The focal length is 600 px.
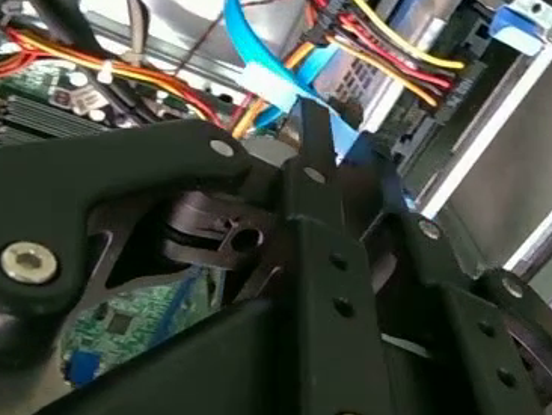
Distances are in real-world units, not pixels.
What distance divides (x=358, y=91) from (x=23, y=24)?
0.544 feet

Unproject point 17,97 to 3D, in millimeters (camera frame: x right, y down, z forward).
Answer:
(-139, -60, 322)

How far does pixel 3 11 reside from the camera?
0.278 m

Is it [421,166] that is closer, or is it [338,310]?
[338,310]

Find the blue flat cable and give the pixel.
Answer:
[263, 53]

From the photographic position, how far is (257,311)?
8.5 centimetres

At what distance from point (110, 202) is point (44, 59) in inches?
9.58

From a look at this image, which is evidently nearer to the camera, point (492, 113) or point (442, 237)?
point (442, 237)

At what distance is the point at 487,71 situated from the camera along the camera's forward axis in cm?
20.1

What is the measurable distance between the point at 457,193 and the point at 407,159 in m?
0.112

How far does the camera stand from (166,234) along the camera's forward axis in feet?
0.349

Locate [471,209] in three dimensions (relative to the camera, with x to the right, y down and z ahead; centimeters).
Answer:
(10.1, 0.1, 30.5)

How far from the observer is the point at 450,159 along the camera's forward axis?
0.737ft

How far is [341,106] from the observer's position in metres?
0.244

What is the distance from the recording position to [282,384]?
7.3 centimetres

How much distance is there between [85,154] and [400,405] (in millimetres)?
59

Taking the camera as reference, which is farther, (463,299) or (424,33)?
(424,33)

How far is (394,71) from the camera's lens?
0.191 metres
